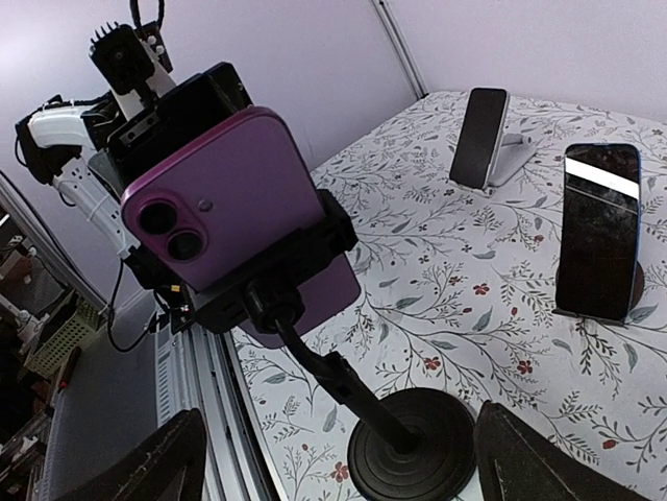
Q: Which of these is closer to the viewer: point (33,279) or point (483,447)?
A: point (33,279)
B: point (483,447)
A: B
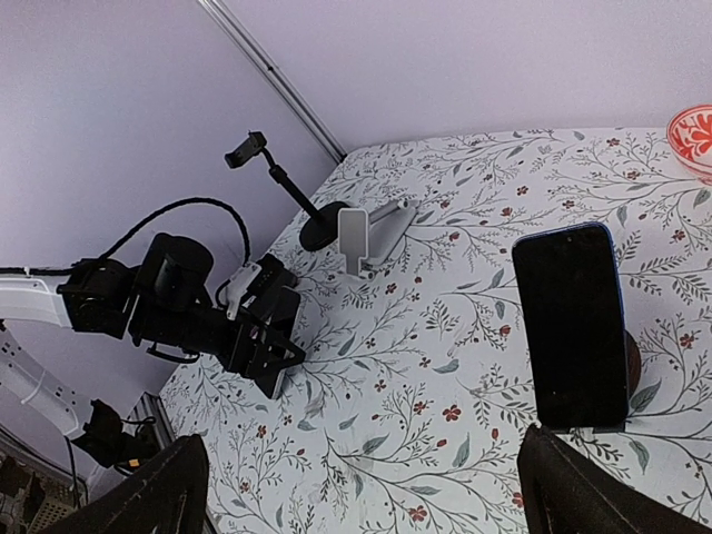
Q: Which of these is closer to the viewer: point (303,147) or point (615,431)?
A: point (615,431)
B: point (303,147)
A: A
